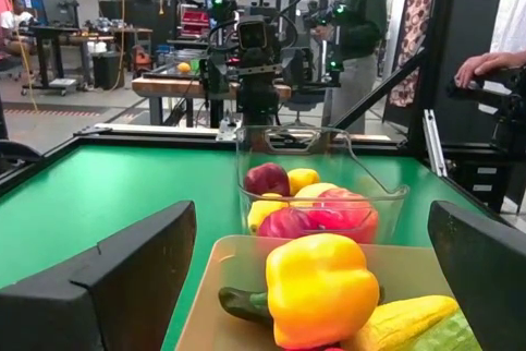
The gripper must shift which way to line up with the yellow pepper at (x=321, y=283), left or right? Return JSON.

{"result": "right"}

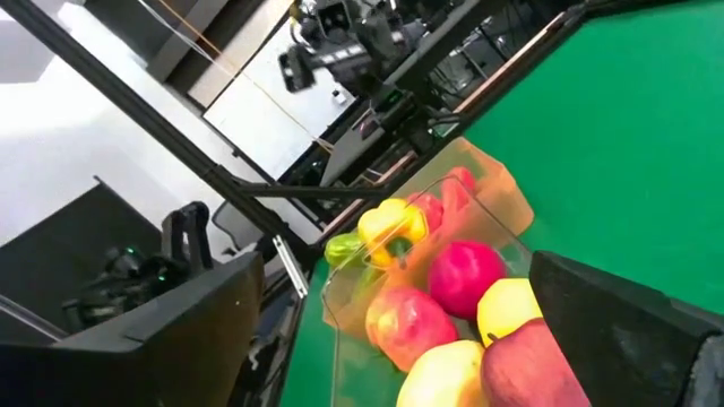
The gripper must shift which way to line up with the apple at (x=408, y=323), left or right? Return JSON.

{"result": "right"}

